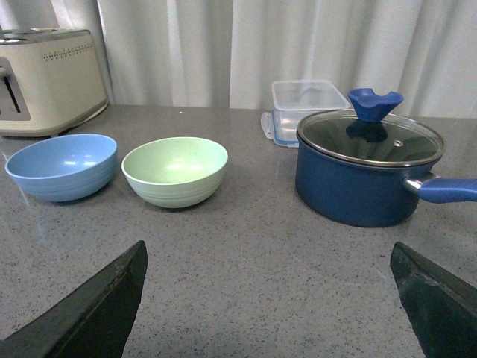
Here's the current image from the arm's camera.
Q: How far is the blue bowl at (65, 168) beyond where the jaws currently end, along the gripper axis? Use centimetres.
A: 30.8 centimetres
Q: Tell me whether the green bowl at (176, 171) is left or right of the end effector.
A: left
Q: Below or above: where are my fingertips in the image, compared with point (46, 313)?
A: above
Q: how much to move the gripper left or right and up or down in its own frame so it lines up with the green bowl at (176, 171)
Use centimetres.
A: left 9.9 centimetres, down 13.0 centimetres
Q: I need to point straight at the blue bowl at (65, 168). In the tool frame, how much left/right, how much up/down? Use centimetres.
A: left 26.4 centimetres, down 12.8 centimetres
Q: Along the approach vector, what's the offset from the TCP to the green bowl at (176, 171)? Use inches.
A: 11.8 inches
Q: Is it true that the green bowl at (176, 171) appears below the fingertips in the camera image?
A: no
